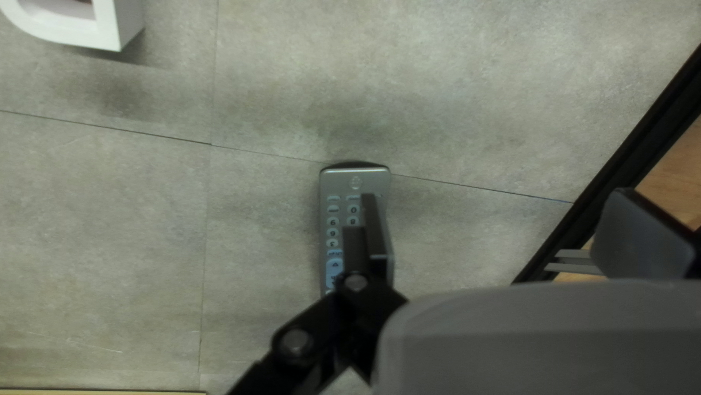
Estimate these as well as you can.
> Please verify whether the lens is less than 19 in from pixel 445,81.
yes
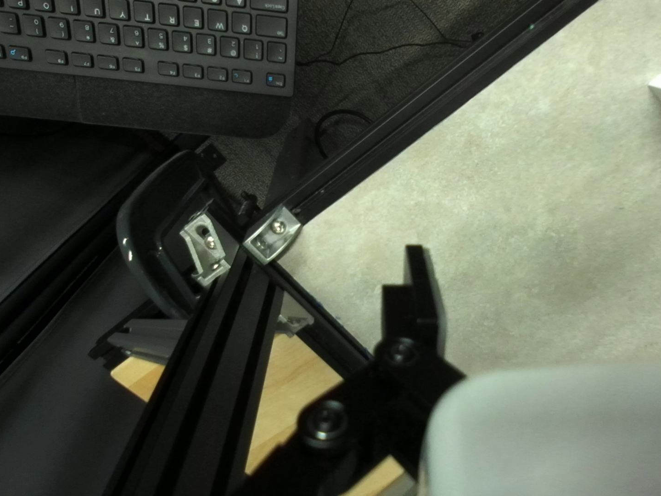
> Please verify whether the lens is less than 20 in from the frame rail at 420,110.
yes
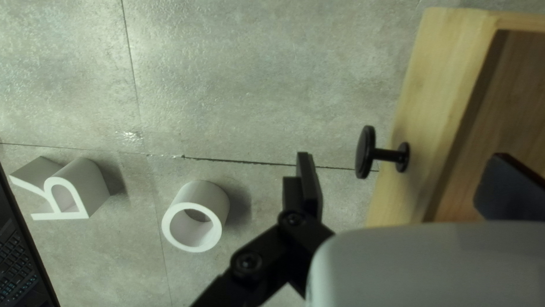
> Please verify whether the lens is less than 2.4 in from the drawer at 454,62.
no
